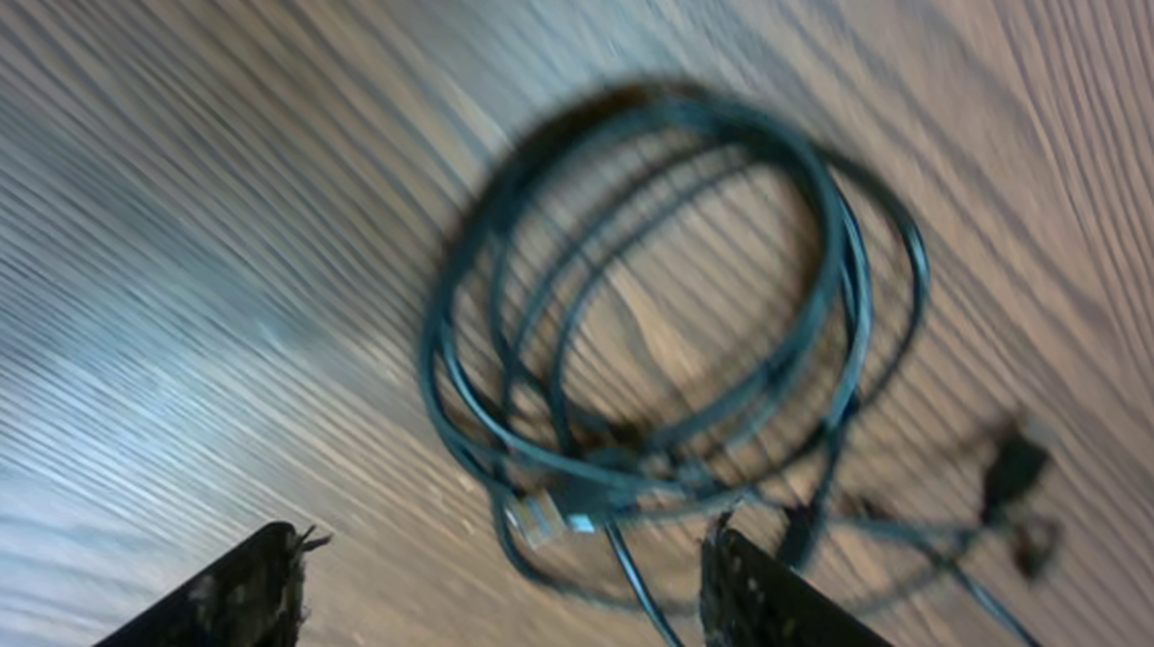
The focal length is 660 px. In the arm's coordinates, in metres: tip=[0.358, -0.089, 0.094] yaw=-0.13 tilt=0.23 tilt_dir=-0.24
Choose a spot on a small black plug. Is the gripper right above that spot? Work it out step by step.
Small black plug: pixel (1016, 471)
Going straight down, the gripper lands at: (425, 283)
Error right in the picture: about 0.238 m
Error up in the picture: about -0.103 m
Picture right, in the arm's axes = (cos(yaw), sin(yaw)) = (cos(-0.13), sin(-0.13)) = (0.992, -0.130)
Picture up, in the arm's axes = (-sin(yaw), cos(yaw)) = (0.130, 0.992)
Move = error right * picture right + error up * picture up = 0.238 * (0.992, -0.130) + (-0.103) * (0.130, 0.992) = (0.223, -0.133) m
Goal = tip + move = (0.358, -0.089) + (0.223, -0.133) = (0.581, -0.222) m
Length of the move = sqrt(0.223^2 + (-0.133)^2) = 0.260 m
Lined up (within 0.02 m)? 0.260 >= 0.02, so no
